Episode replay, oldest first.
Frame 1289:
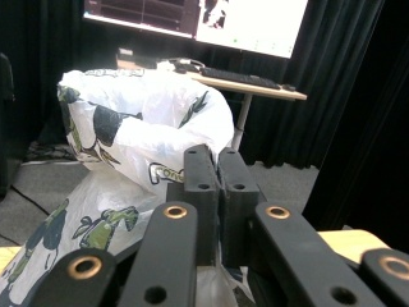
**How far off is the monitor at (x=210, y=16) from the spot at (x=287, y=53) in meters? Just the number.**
0.50

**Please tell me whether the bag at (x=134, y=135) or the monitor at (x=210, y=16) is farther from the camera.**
monitor

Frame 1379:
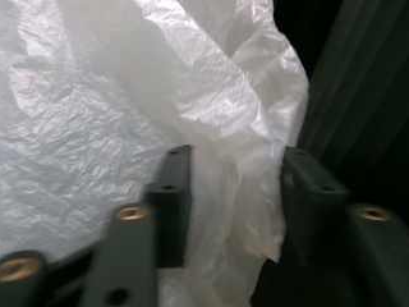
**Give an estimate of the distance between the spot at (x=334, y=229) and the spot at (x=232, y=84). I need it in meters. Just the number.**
0.07

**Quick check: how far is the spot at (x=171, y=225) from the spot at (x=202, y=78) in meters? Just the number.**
0.07

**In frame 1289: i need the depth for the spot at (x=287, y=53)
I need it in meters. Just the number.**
1.67

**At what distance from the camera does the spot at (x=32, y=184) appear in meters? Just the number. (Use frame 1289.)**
1.44

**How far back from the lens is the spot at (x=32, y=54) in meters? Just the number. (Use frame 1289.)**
1.54

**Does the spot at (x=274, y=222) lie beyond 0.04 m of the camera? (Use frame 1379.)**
Yes.

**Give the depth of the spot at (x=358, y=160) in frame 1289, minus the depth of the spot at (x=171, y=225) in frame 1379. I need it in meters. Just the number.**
1.27

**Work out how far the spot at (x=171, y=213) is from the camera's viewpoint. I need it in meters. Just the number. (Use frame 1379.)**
0.08

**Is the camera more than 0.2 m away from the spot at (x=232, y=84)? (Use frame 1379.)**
No.

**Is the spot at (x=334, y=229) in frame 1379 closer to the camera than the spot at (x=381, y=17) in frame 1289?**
Yes.

